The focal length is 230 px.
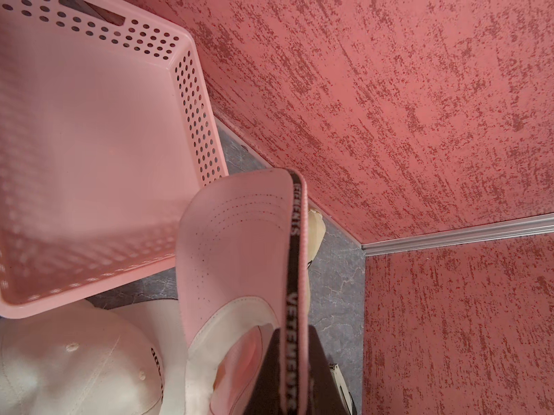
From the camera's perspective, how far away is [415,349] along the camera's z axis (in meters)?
0.641

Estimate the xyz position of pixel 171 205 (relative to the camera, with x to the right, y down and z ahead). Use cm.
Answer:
(-16.9, -0.3, 39.1)

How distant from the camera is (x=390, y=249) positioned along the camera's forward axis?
0.816 metres

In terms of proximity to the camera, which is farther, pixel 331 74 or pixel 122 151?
pixel 331 74

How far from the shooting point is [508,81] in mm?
330

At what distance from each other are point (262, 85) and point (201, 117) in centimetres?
13.1

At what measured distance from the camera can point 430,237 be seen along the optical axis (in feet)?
2.383

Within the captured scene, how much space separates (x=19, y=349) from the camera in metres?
0.203

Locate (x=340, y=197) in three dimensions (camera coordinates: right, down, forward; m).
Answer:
(0.188, -0.026, 0.677)

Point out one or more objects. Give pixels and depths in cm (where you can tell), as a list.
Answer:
- pink baseball cap (234, 251)
- pink perforated basket (194, 107): 41.2 cm

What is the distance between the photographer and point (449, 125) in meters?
0.410

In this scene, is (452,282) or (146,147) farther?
(452,282)

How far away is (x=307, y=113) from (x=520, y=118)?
37.1 centimetres

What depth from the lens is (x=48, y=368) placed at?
199 mm

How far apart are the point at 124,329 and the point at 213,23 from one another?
414 mm

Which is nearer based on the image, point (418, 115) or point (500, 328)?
point (418, 115)

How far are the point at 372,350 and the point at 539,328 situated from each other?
1.342 ft

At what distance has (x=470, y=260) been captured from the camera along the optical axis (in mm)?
642
